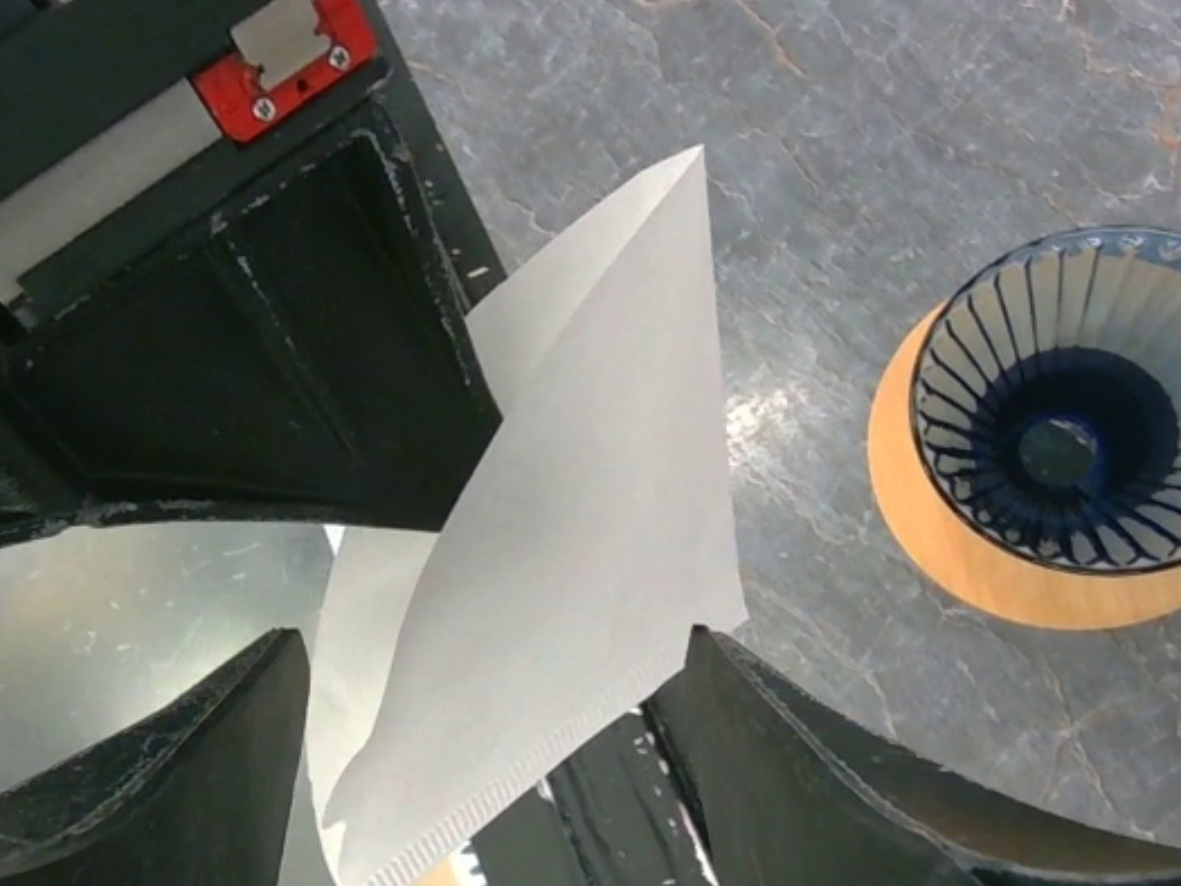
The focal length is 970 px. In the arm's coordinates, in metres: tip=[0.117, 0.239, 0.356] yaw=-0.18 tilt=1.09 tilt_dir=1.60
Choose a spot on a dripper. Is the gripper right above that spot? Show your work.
Dripper: at (1110, 401)
Spot straight below the gripper: (571, 660)
Gap right in the picture: about 0.128 m
Gap up in the picture: about 0.084 m
Picture right, in the arm's axes = (cos(yaw), sin(yaw)) = (cos(-0.18), sin(-0.18)) = (0.984, -0.179)
Picture up, in the arm's axes = (-sin(yaw), cos(yaw)) = (0.179, 0.984)
Move = gap right * picture right + gap up * picture up = 0.128 * (0.984, -0.179) + 0.084 * (0.179, 0.984) = (0.141, 0.060) m
Goal = tip + move = (0.117, 0.239) + (0.141, 0.060) = (0.258, 0.299) m
Distance to move = sqrt(0.141^2 + 0.060^2) = 0.153 m
Lined up (within 0.02 m)? 0.153 >= 0.02, so no
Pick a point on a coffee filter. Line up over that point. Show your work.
Coffee filter: at (570, 581)
Spot straight below the gripper: (571, 660)
Gap right in the picture: about 0.002 m
Gap up in the picture: about 0.015 m
Picture right, in the arm's axes = (cos(yaw), sin(yaw)) = (cos(-0.18), sin(-0.18)) = (0.984, -0.179)
Picture up, in the arm's axes = (-sin(yaw), cos(yaw)) = (0.179, 0.984)
Move = gap right * picture right + gap up * picture up = 0.002 * (0.984, -0.179) + 0.015 * (0.179, 0.984) = (0.005, 0.014) m
Goal = tip + move = (0.117, 0.239) + (0.005, 0.014) = (0.122, 0.253) m
Distance to move = sqrt(0.005^2 + 0.014^2) = 0.015 m
Lined up before moving (within 0.02 m)? 0.015 < 0.02, so yes
